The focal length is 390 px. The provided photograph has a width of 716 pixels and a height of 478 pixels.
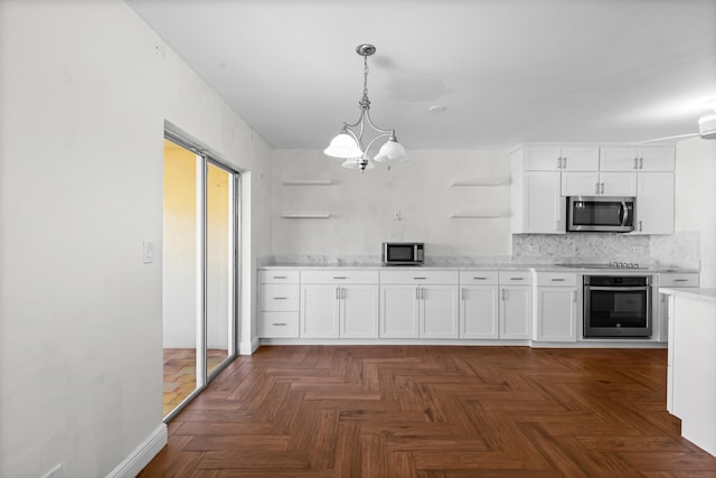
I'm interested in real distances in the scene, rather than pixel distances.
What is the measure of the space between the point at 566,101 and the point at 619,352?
9.38 feet

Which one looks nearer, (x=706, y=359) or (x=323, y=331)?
(x=706, y=359)

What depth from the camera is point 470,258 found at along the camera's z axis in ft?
16.8

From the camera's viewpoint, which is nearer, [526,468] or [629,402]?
[526,468]

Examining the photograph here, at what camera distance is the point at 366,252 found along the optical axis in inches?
203

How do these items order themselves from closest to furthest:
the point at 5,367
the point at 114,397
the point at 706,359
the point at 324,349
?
the point at 5,367
the point at 114,397
the point at 706,359
the point at 324,349

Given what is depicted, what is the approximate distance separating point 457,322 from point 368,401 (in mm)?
1876

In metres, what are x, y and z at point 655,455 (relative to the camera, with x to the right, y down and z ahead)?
(1.71, 1.24, 2.25)

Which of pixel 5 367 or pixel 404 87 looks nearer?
pixel 5 367

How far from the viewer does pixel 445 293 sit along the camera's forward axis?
14.8ft

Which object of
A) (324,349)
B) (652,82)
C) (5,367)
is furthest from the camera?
(324,349)

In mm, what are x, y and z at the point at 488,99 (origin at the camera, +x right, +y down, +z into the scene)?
(1084, -1163, 3250)

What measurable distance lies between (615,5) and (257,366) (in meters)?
3.77

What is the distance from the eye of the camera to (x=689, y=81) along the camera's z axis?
9.28ft

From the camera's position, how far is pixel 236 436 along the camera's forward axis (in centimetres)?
246

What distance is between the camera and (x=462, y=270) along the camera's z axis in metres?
4.49

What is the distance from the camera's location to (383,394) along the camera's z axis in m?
3.10

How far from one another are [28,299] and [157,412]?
121 centimetres

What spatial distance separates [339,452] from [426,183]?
3645 mm

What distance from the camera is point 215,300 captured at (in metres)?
3.58

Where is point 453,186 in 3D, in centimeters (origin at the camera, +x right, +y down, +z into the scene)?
(126, -69, 514)

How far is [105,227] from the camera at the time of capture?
1.80 meters

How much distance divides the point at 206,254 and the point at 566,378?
10.9 feet
